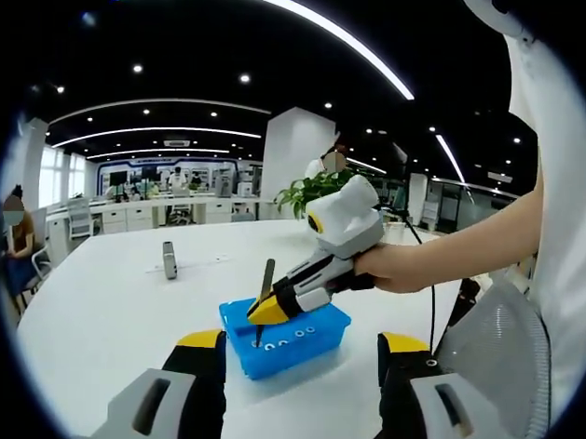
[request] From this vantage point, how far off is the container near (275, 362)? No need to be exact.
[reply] Depth: 19 centimeters.
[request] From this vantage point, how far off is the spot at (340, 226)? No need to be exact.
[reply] Depth: 19 centimeters.
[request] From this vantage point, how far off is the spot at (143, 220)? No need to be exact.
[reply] Depth: 192 centimeters.
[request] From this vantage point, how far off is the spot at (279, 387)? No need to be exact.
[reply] Depth: 17 centimeters.
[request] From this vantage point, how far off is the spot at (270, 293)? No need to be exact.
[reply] Depth: 22 centimeters.
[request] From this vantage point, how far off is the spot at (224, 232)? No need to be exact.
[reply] Depth: 90 centimeters.
